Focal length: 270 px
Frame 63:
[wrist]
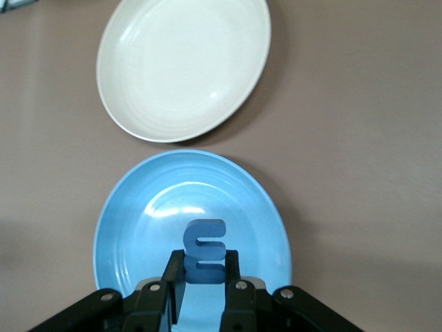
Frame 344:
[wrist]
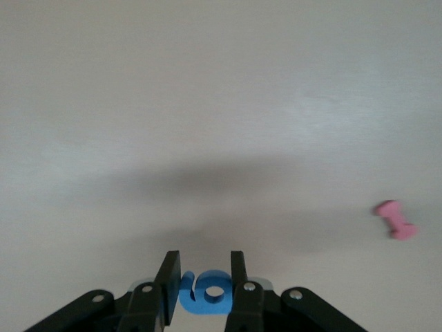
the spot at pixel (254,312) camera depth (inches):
3.7
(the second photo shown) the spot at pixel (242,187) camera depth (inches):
9.3
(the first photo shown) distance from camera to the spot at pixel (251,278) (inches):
5.3
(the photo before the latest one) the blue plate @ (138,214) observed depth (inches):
10.9
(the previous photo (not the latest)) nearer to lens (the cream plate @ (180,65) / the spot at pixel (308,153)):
spot at pixel (308,153)
